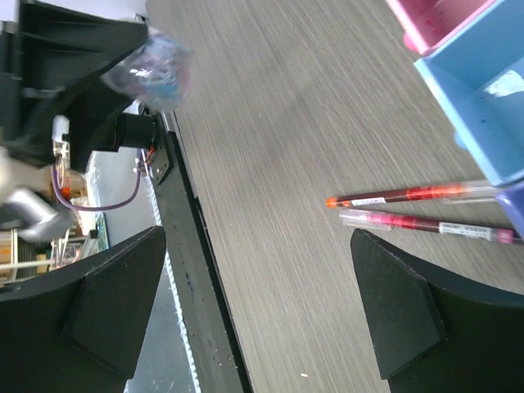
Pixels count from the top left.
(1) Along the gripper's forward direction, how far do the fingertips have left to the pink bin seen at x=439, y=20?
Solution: 155 mm more.
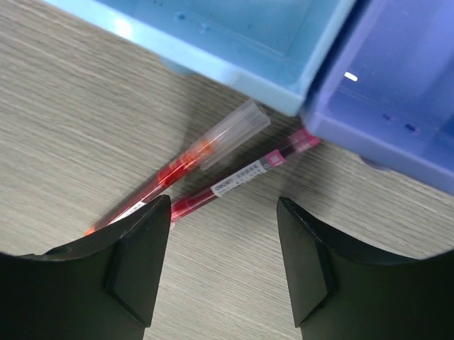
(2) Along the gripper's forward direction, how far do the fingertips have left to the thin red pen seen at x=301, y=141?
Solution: 13 mm more.
